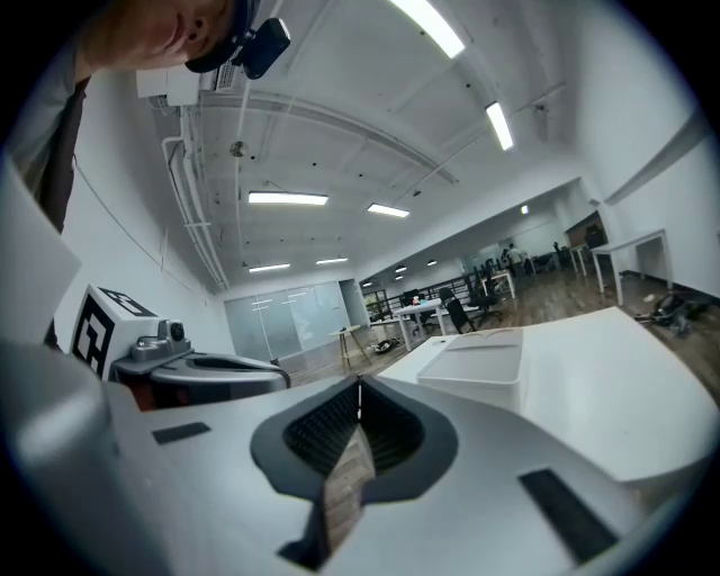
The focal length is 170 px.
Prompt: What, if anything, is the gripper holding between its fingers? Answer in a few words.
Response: Nothing that can be seen

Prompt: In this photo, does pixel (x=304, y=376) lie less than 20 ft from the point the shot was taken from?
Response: yes

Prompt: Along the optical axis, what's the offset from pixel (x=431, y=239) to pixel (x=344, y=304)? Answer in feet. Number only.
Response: 4.4

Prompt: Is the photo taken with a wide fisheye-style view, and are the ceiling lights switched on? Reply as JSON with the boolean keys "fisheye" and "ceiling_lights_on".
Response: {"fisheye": true, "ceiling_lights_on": true}

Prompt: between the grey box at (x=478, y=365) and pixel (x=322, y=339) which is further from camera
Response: pixel (x=322, y=339)

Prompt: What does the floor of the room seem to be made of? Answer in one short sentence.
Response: The floor seems to be made of wood or wood-look planks.

